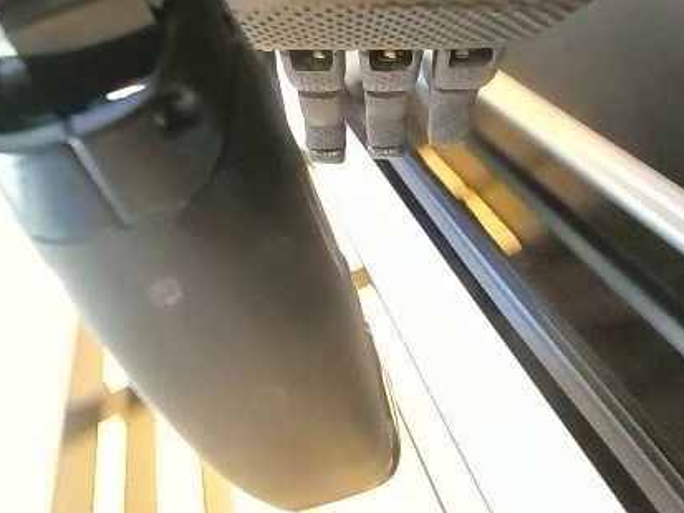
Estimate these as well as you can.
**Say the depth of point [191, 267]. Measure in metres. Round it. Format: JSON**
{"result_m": 0.06}

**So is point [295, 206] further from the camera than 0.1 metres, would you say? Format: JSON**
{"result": false}

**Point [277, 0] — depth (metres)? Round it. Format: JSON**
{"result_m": 0.06}

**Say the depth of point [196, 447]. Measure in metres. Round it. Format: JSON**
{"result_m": 0.08}

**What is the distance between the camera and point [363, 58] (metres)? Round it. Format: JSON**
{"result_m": 0.13}

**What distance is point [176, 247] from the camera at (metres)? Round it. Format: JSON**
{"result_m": 0.06}

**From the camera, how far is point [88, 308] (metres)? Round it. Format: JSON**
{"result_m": 0.07}

